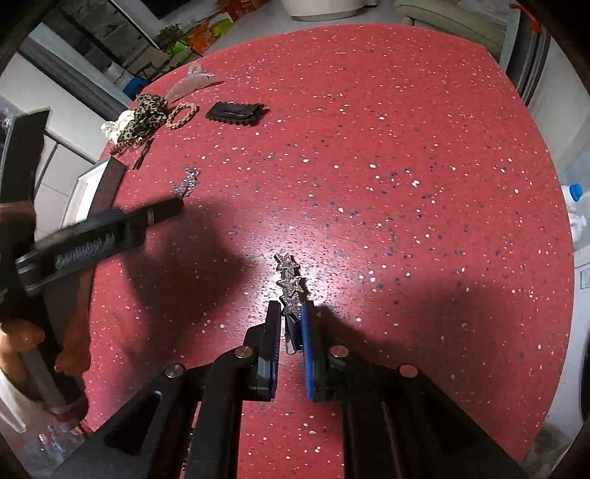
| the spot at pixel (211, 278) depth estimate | 16.7 cm |
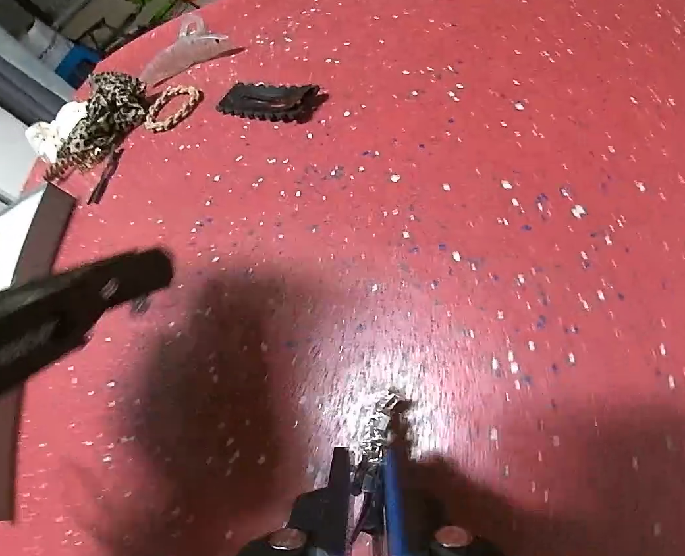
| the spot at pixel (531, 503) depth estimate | 11.5 cm |
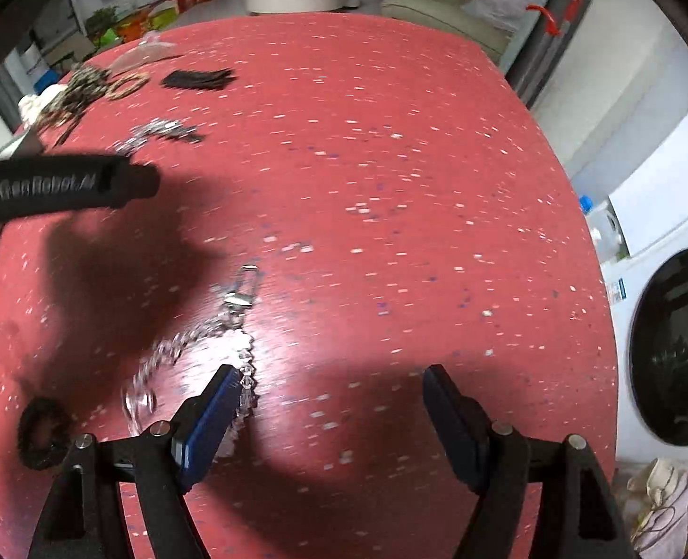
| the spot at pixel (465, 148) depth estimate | 19.4 cm |
